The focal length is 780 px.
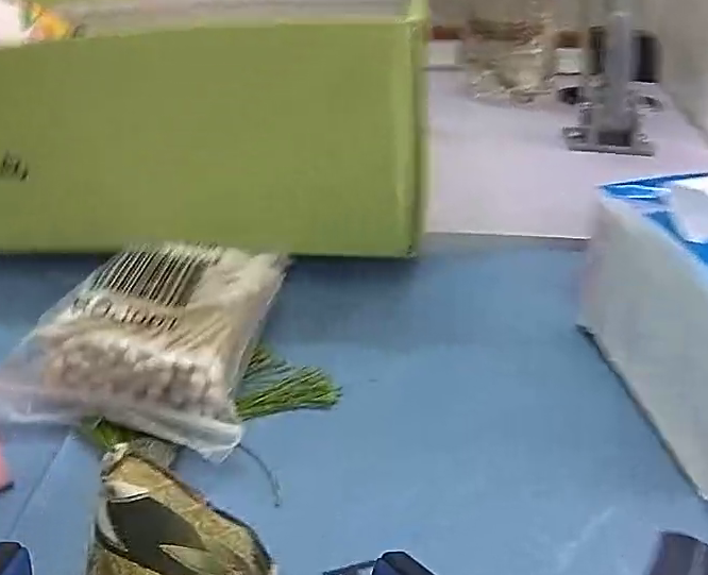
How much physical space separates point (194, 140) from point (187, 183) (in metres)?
0.02

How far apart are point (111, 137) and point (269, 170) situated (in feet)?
0.20

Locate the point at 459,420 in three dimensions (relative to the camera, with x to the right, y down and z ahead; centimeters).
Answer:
(3.3, 4.0, 24.3)

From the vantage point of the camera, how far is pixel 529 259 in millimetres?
316

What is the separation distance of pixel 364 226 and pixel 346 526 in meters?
0.12

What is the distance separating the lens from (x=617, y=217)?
24.3 cm

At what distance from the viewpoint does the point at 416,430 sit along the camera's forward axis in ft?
0.78

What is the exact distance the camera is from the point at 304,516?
20.9cm

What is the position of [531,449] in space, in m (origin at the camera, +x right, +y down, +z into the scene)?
(0.054, 0.047, 0.231)

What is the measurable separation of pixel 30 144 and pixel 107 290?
79 millimetres

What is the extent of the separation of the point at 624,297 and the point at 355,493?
0.11 metres

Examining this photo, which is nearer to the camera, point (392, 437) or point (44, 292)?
point (392, 437)

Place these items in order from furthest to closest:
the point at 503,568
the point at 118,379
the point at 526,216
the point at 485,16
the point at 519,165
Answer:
the point at 485,16 → the point at 519,165 → the point at 526,216 → the point at 118,379 → the point at 503,568

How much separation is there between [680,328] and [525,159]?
184mm

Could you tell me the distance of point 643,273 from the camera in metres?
0.23

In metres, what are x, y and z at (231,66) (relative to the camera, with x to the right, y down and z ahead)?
(-0.039, -0.075, 0.260)

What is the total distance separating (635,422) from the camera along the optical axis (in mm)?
241

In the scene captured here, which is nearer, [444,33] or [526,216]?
[526,216]

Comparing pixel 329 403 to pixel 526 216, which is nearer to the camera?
pixel 329 403

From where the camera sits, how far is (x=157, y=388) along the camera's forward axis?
0.23 meters

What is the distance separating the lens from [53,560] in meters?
0.19

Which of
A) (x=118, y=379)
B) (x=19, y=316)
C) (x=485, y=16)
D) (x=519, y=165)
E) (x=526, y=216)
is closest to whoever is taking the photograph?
(x=118, y=379)

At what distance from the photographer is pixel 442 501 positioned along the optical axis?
8.43 inches
